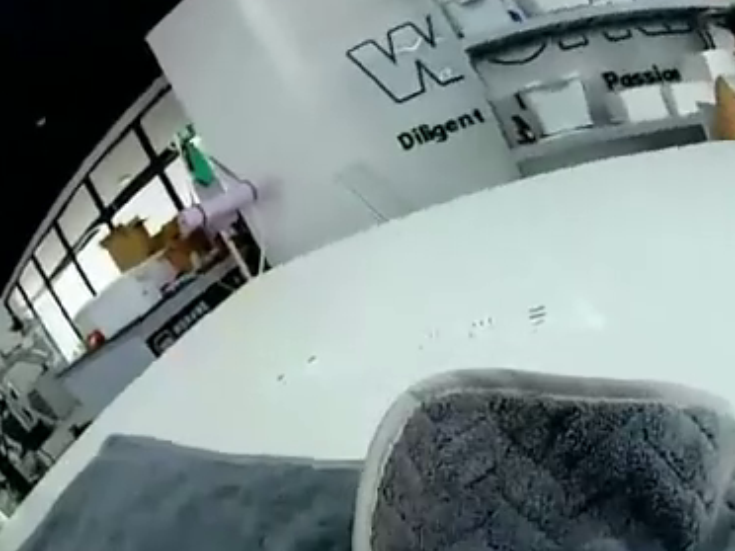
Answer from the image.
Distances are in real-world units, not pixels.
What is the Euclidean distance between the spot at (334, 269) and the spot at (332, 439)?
485mm.
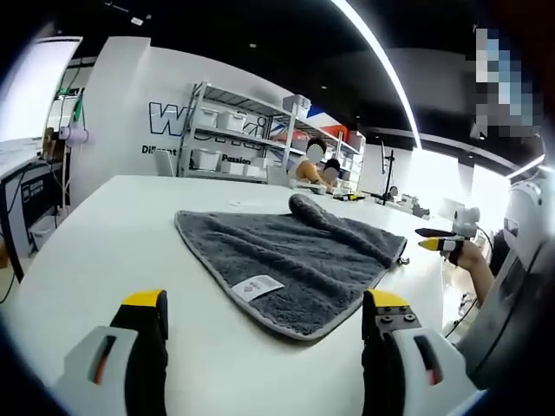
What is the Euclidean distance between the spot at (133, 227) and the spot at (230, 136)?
2585mm.
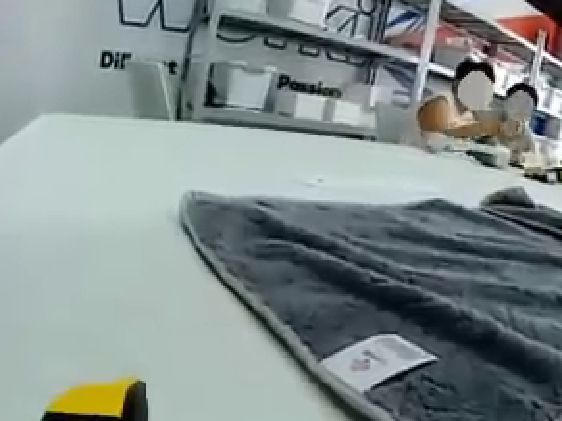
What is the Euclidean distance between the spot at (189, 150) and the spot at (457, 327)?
561mm.
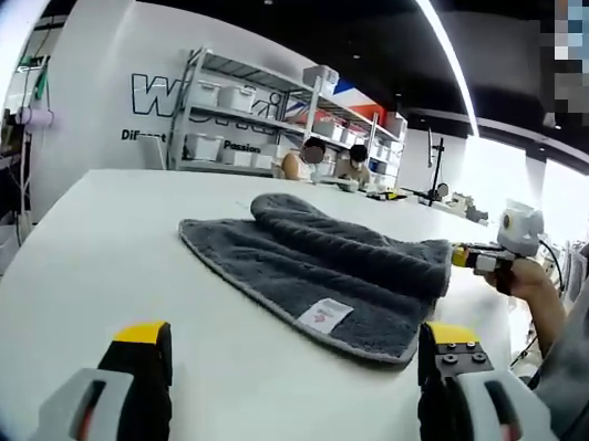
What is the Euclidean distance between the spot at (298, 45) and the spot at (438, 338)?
3662mm.
